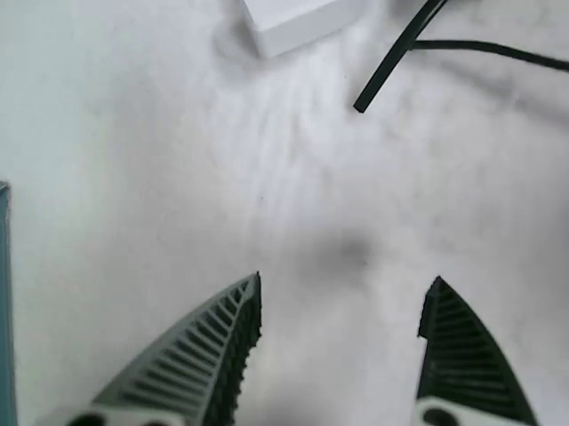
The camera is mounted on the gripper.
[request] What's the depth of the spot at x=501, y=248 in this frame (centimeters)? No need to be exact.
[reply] Close to 13 cm.
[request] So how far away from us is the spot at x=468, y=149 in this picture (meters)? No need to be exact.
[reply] Estimated at 0.14 m.
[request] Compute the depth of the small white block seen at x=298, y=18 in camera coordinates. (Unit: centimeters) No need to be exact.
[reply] Maybe 15 cm.
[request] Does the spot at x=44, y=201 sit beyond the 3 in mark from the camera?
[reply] Yep.
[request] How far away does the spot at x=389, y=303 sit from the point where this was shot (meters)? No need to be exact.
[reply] About 0.14 m from the camera.
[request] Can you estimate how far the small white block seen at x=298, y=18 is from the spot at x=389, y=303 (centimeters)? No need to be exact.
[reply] Roughly 11 cm in a straight line.
